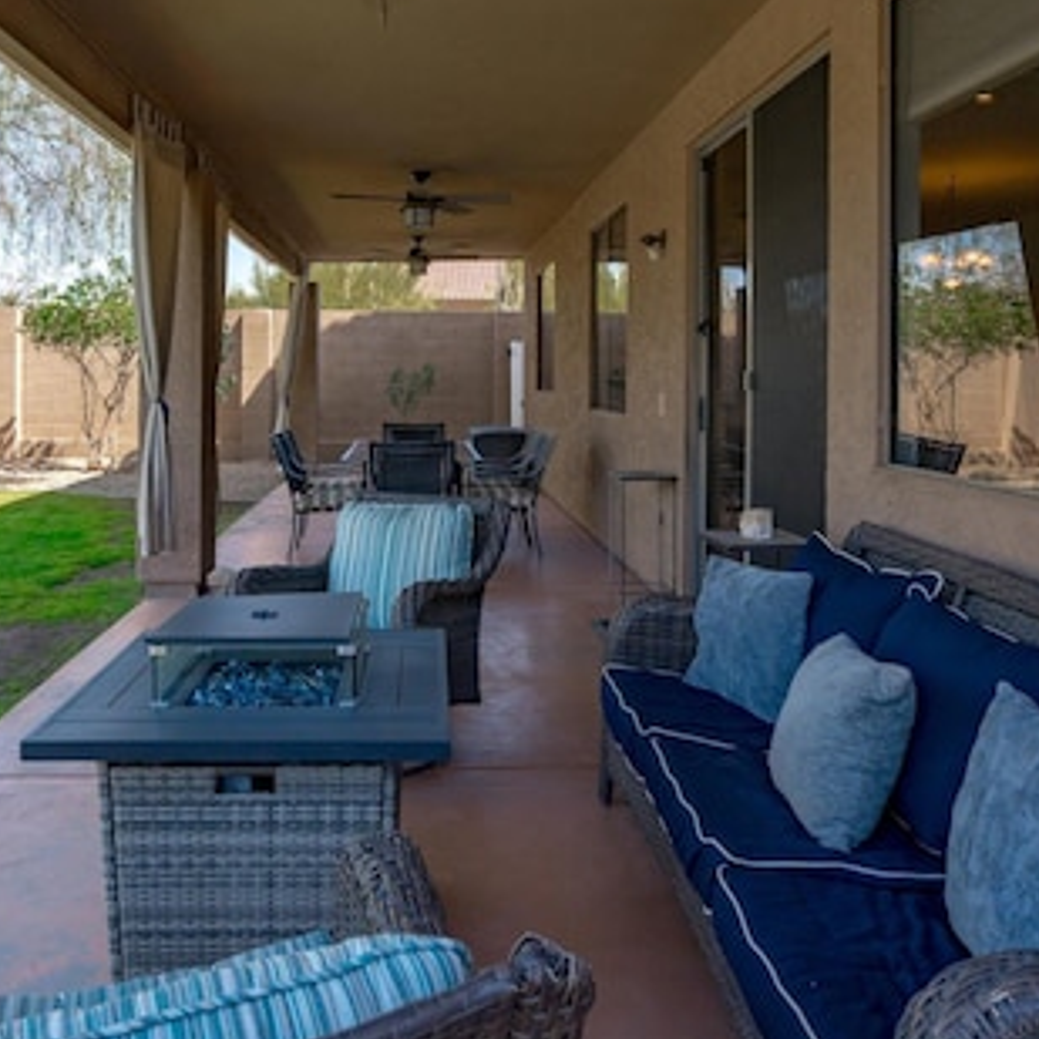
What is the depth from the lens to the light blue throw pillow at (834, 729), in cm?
203.7
